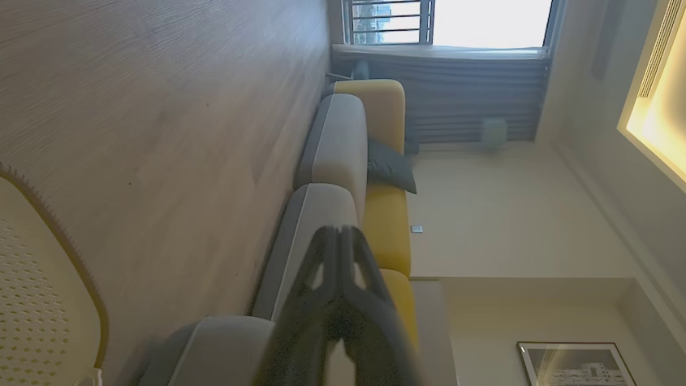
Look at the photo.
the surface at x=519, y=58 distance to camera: 148 inches
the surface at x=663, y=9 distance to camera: 116 inches
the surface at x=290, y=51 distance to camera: 85 inches
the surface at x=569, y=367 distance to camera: 103 inches
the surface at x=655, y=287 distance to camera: 106 inches
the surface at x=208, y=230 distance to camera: 45 inches
